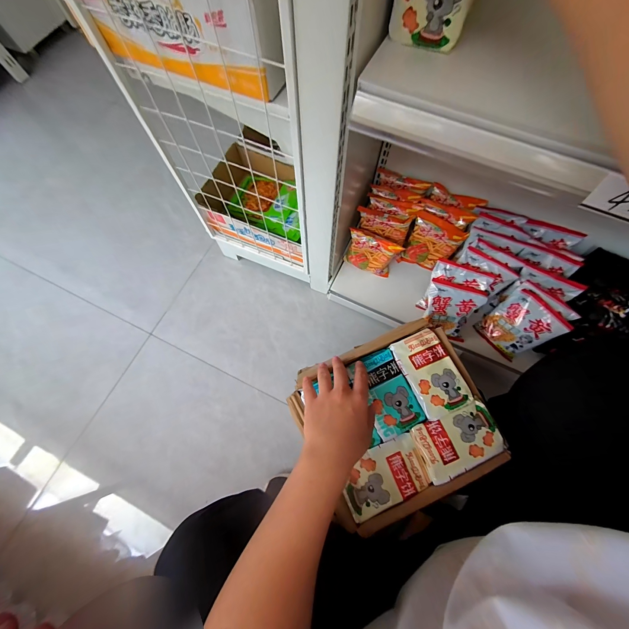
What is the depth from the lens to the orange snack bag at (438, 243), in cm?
74.1
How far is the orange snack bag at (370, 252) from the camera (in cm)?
73.1
